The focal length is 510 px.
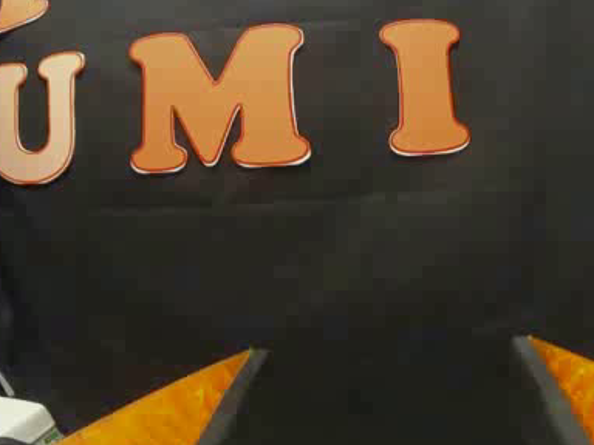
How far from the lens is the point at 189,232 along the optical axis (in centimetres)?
107.6

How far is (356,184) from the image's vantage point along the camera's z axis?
1.046m

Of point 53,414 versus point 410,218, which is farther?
point 53,414

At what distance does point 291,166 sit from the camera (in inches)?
41.42

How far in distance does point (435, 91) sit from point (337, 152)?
268mm

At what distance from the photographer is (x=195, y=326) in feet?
3.589

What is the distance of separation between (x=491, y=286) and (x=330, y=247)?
360 mm

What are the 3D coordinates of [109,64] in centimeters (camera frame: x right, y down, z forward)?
(-45.9, -40.5, 108.9)

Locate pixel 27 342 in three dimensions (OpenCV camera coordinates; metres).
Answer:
(-0.731, 0.389, 1.190)

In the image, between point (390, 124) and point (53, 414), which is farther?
point (53, 414)

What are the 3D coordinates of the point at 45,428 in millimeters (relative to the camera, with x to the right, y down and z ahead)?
(-389, 366, 635)

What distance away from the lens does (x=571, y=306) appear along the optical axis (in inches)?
39.94

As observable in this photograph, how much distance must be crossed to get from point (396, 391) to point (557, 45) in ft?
3.341

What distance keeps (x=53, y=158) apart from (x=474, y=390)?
113.6 cm

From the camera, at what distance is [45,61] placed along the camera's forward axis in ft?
3.617

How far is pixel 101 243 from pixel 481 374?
910 mm

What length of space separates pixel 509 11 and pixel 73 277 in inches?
50.72

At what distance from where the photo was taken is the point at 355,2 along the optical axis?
106.2 cm

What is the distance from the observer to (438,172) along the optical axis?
103.9cm

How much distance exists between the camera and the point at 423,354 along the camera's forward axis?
1047 mm
